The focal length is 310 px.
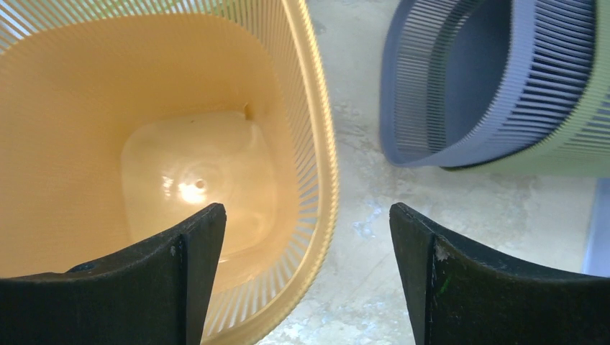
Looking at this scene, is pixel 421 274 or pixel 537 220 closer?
pixel 421 274

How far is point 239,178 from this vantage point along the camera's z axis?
0.436 meters

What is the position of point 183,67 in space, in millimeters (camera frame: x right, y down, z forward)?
(-133, -114, 322)

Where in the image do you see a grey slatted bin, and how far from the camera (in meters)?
(468,93), 0.479 meters

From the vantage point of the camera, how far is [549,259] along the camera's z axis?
47.6cm

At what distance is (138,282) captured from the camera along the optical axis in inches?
2.90

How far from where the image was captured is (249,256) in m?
0.416

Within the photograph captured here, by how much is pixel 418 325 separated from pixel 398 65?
1.485ft

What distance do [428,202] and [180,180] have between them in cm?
35.8

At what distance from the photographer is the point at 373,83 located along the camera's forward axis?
48.0 centimetres

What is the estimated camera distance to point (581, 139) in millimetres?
271

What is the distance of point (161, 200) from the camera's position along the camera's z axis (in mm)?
418

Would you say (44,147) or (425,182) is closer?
(44,147)

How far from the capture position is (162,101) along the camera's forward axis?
38.2 cm

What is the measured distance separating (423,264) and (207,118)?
1.310ft

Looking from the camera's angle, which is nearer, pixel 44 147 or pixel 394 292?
pixel 44 147

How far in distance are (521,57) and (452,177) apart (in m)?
0.264

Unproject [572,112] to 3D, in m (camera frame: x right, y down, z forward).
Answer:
(0.216, -0.053, 0.252)
